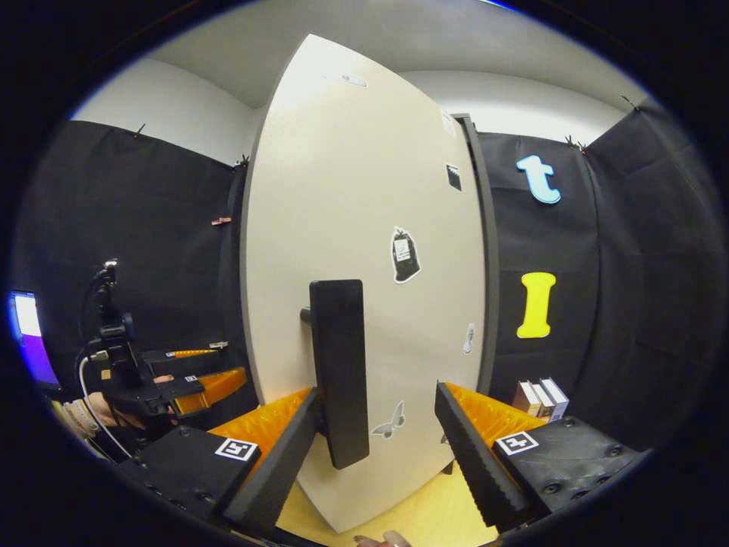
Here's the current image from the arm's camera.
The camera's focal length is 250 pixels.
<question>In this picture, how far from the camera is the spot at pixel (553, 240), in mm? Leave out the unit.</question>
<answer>729</answer>
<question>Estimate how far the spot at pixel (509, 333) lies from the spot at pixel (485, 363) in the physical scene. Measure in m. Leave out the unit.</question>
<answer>0.577</answer>
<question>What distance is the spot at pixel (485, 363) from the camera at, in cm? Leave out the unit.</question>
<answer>32.1</answer>
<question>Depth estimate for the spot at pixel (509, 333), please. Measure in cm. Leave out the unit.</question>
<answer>76.8</answer>
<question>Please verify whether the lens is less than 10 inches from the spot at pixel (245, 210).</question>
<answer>Yes.</answer>
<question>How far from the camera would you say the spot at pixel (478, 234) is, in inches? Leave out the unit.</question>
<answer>13.0</answer>
